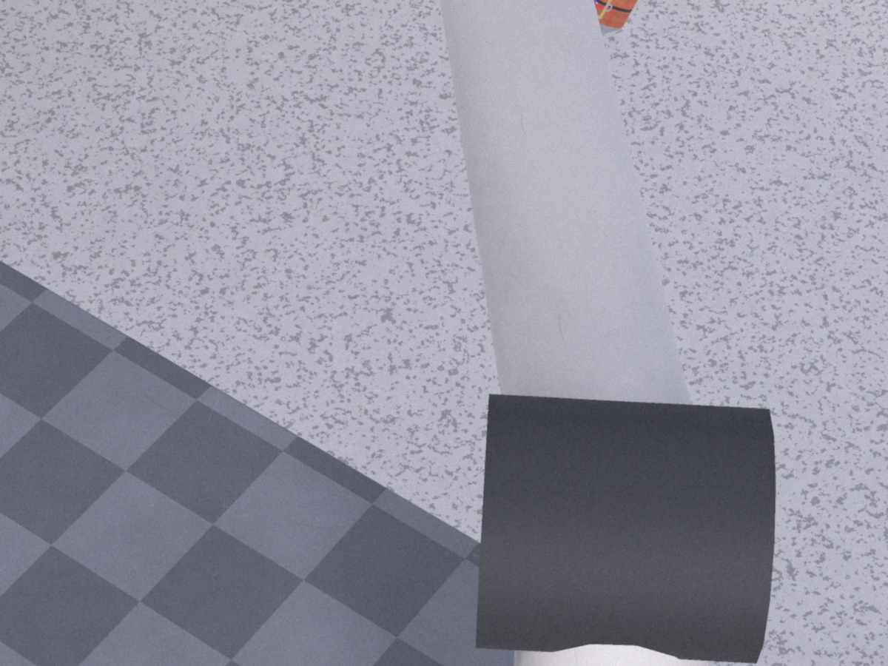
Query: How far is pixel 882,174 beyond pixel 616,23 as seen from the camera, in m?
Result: About 0.89 metres.
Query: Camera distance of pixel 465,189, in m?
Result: About 1.84 metres.
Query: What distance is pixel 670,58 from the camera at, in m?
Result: About 1.93 metres.
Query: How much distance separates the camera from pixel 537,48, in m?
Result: About 0.66 metres.
